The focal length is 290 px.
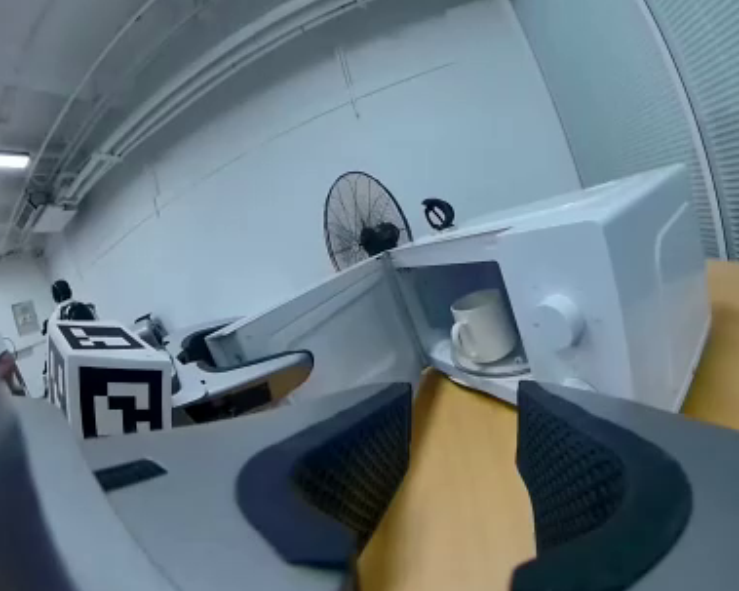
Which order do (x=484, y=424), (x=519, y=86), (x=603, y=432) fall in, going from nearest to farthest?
(x=603, y=432) → (x=484, y=424) → (x=519, y=86)

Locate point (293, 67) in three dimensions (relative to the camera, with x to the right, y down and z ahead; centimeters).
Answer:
(-76.7, -185.5, 210.7)

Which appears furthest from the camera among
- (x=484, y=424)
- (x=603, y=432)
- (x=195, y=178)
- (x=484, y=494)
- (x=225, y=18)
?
(x=195, y=178)

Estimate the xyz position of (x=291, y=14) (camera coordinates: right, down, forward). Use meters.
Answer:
(-0.693, -1.857, 1.539)

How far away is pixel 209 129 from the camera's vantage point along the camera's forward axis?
2.526 meters

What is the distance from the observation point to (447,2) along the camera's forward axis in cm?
152.8

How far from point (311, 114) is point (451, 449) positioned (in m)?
2.484

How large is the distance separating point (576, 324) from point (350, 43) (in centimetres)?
267.2

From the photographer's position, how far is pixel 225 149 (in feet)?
8.212

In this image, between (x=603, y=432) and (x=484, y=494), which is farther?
(x=484, y=494)

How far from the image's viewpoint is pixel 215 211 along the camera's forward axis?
2675 mm

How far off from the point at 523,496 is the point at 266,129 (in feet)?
9.210

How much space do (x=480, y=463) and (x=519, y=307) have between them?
216mm

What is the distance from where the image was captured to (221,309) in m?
2.901

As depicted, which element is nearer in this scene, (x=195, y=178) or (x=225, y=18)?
(x=225, y=18)

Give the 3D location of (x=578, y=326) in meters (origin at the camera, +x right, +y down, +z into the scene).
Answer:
(0.136, 0.027, 0.167)

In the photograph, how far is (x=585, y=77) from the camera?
2.793 feet

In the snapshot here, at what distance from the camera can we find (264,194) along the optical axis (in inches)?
96.43

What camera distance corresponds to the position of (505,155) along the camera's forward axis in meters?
1.641

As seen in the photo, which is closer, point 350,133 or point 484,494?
point 484,494

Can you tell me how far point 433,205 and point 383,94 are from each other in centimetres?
119.2

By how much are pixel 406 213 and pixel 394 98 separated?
87.7 cm

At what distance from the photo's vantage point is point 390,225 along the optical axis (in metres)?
1.557
